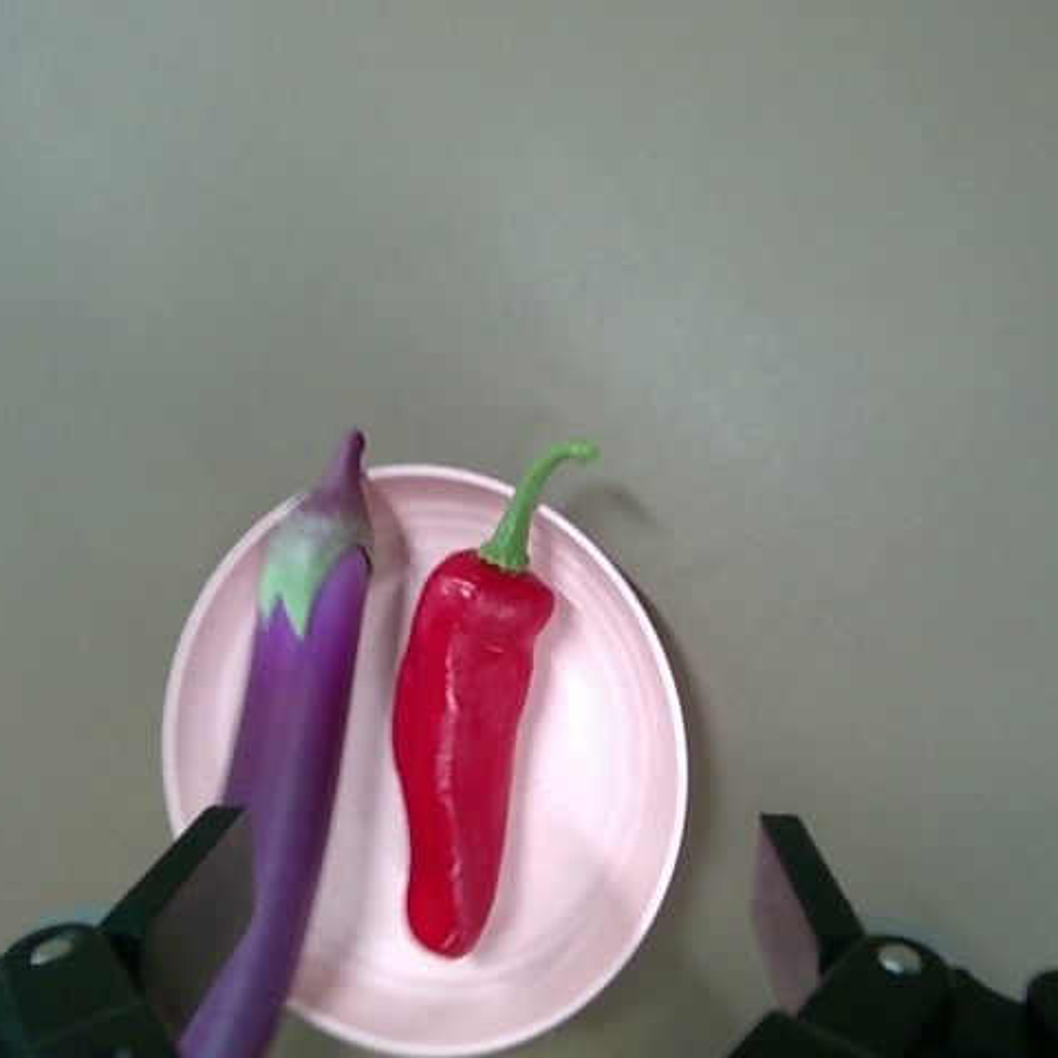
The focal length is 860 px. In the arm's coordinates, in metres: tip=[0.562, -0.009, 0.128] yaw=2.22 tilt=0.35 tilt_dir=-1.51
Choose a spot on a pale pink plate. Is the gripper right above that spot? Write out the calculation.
Pale pink plate: pixel (607, 752)
Spot straight below the gripper: (637, 763)
Offset right in the image ≈ -0.012 m
Offset up in the image ≈ 0.003 m
Image right, in the arm's axes = (cos(yaw), sin(yaw)) = (cos(2.22), sin(2.22)) = (-0.605, 0.797)
Image up, in the arm's axes = (-sin(yaw), cos(yaw)) = (-0.797, -0.605)
Move = offset right × image right + offset up × image up = -0.012 × (-0.605, 0.797) + 0.003 × (-0.797, -0.605) = (0.005, -0.011) m
New position = tip + move = (0.562, -0.009) + (0.005, -0.011) = (0.567, -0.020) m
Length of the move = √(0.005² + (-0.011)²) = 0.012 m
Lined up (within 0.02 m)? 0.012 < 0.02, so yes
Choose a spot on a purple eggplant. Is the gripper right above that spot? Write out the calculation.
Purple eggplant: pixel (298, 708)
Spot straight below the gripper: (637, 763)
Offset right in the image ≈ -0.103 m
Offset up in the image ≈ 0.020 m
Image right, in the arm's axes = (cos(yaw), sin(yaw)) = (cos(2.22), sin(2.22)) = (-0.605, 0.797)
Image up, in the arm's axes = (-sin(yaw), cos(yaw)) = (-0.797, -0.605)
Move = offset right × image right + offset up × image up = -0.103 × (-0.605, 0.797) + 0.020 × (-0.797, -0.605) = (0.046, -0.094) m
New position = tip + move = (0.562, -0.009) + (0.046, -0.094) = (0.608, -0.103) m
Length of the move = √(0.046² + (-0.094)²) = 0.105 m
Lined up (within 0.02 m)? 0.105 ≥ 0.02, so no
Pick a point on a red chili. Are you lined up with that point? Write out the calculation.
Red chili: pixel (463, 752)
Spot straight below the gripper: (637, 763)
Offset right in the image ≈ -0.051 m
Offset up in the image ≈ 0.006 m
Image right, in the arm's axes = (cos(yaw), sin(yaw)) = (cos(2.22), sin(2.22)) = (-0.605, 0.797)
Image up, in the arm's axes = (-sin(yaw), cos(yaw)) = (-0.797, -0.605)
Move = offset right × image right + offset up × image up = -0.051 × (-0.605, 0.797) + 0.006 × (-0.797, -0.605) = (0.026, -0.044) m
New position = tip + move = (0.562, -0.009) + (0.026, -0.044) = (0.588, -0.053) m
Length of the move = √(0.026² + (-0.044)²) = 0.051 m
Lined up (within 0.02 m)? 0.051 ≥ 0.02, so no
